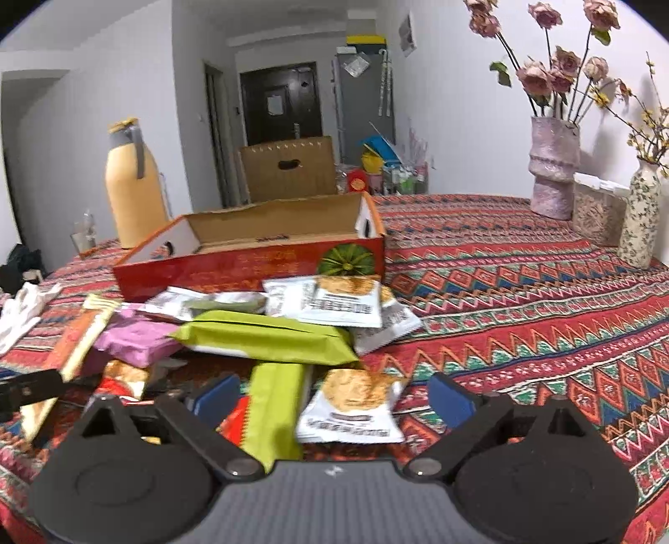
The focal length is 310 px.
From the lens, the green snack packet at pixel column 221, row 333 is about 21.5 cm away.
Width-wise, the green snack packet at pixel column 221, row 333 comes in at 3.3 cm.
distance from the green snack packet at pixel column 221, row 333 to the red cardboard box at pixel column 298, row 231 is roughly 33.4 cm
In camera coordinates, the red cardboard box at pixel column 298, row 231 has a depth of 51.7 cm.
